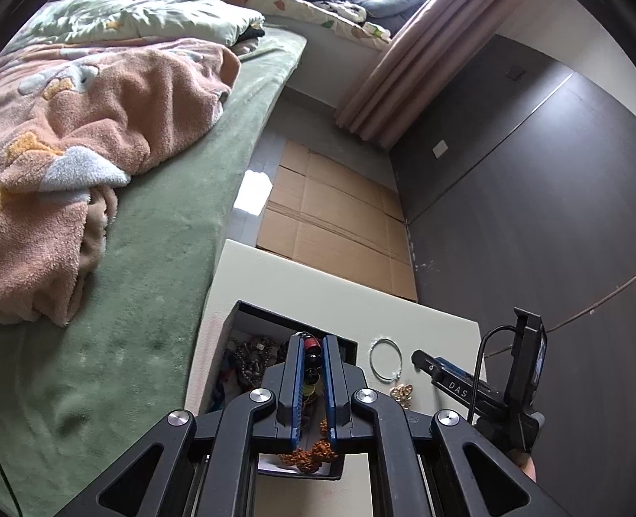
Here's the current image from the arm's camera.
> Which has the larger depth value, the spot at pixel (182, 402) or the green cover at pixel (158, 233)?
the green cover at pixel (158, 233)
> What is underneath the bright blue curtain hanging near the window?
The curtain is not bright blue; it is a dusty pink, and below it is the grey floor.
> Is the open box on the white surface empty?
No, it has jewellery-like items in it.
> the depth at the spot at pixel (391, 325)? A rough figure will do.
32 cm
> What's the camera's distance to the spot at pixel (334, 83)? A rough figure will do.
138 cm
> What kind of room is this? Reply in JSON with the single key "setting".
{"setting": "bedroom"}
